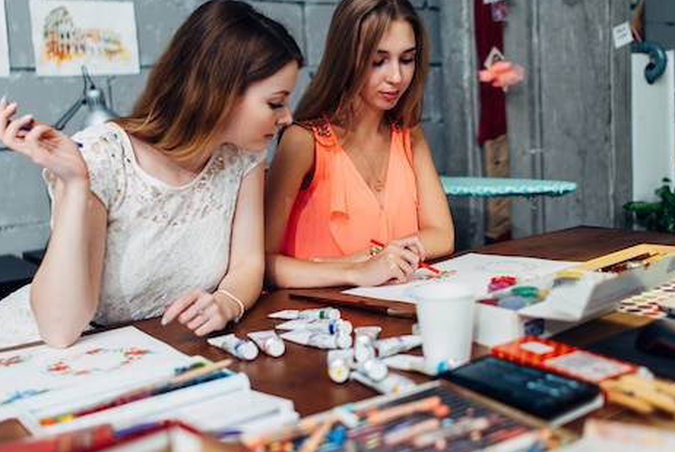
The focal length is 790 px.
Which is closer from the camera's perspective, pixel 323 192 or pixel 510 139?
pixel 323 192

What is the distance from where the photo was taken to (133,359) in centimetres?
103

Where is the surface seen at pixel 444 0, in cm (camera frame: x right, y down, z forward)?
(45, -95, 333)

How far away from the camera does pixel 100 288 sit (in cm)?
141

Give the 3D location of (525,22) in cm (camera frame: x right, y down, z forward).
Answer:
(74, -81, 313)

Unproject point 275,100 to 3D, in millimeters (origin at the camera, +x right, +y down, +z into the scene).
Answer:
(-114, -231, 1463)

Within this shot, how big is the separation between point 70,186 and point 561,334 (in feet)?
2.47

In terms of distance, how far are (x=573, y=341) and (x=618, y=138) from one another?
2247 millimetres

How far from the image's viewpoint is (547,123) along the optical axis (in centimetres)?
314

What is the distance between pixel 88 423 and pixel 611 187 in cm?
269

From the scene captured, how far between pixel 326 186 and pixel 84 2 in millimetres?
1113

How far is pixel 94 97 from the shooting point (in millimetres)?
2293

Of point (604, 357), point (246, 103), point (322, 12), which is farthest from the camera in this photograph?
point (322, 12)

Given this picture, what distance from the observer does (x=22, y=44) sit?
2380mm

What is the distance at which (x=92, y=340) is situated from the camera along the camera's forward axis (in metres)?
1.17

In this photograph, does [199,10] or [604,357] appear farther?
[199,10]

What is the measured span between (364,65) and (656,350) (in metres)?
1.13

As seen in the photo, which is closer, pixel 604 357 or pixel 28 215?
pixel 604 357

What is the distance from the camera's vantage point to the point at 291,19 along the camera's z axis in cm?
296

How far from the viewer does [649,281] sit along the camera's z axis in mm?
1074

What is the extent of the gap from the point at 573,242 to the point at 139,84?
154cm

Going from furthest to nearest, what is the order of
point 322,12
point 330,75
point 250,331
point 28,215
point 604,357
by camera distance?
point 322,12
point 28,215
point 330,75
point 250,331
point 604,357

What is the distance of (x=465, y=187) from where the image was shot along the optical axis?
2360mm
